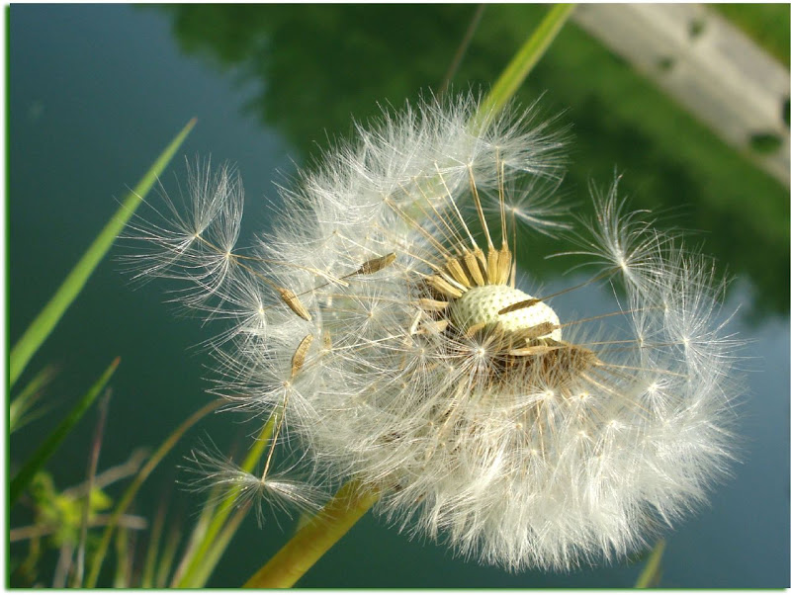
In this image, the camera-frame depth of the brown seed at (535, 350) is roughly 6.8 cm.
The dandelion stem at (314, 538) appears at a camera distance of 6.7 cm.
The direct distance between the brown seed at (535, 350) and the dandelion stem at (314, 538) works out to 2.1 cm.
